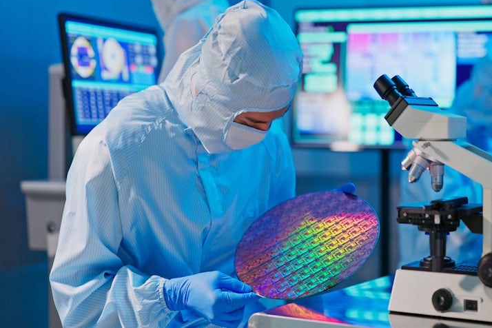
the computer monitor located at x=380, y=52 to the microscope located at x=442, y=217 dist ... 2.04 m.
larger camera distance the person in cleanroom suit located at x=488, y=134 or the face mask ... The person in cleanroom suit.
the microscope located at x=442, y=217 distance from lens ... 1.85 m.
